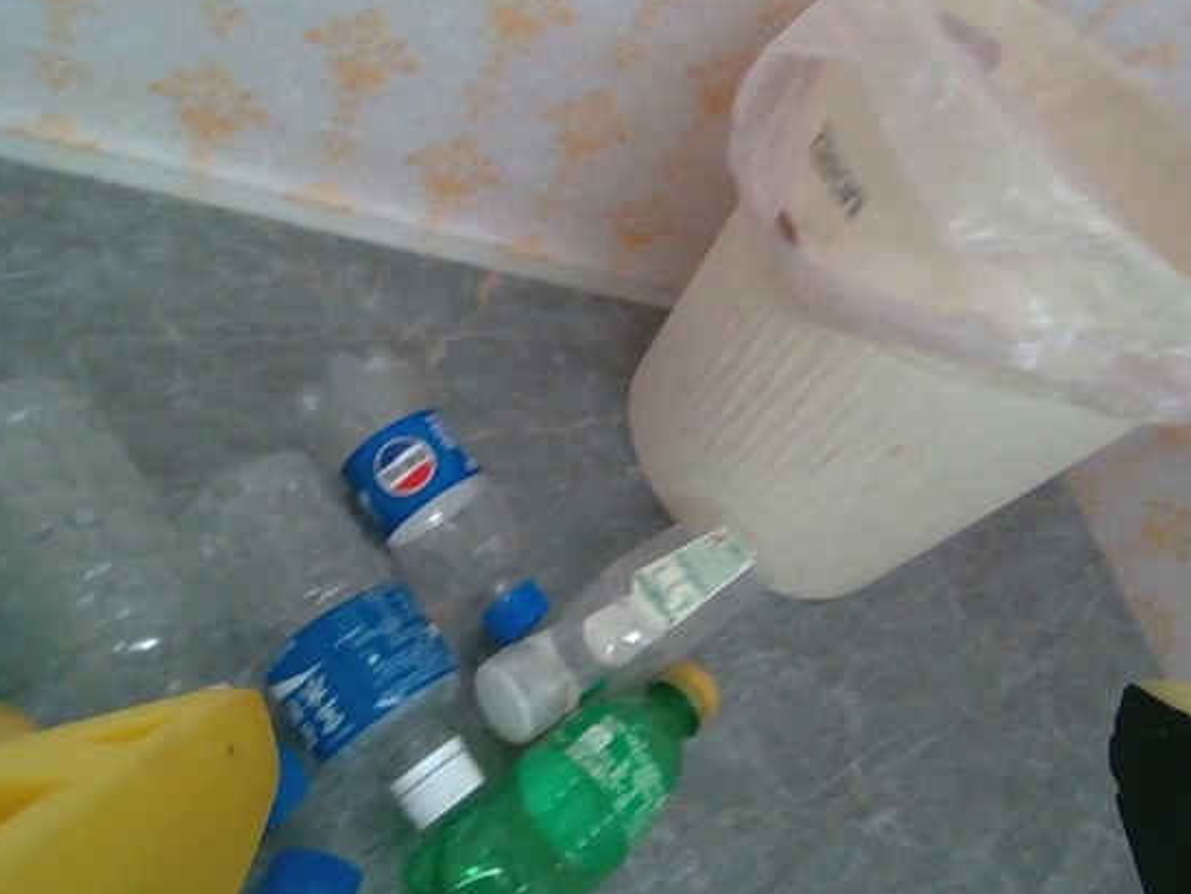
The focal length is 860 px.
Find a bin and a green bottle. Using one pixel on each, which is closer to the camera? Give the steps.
Bin: pixel (862, 432), depth ~ 41.9 cm
Green bottle: pixel (546, 814), depth ~ 33.9 cm
Comparison: 33.9 < 41.9
Closer to the camera: green bottle
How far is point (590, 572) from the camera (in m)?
0.478
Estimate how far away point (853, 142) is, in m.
0.359
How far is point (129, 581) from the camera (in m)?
0.312
